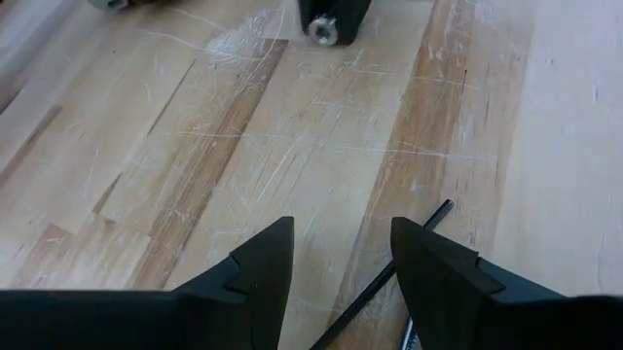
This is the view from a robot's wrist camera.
what's the in-plane offset to the thin black shaft at (380, 282) from the tool tip's line
Report lengths in inches.
=> right 0.5 inches, then down 0.7 inches
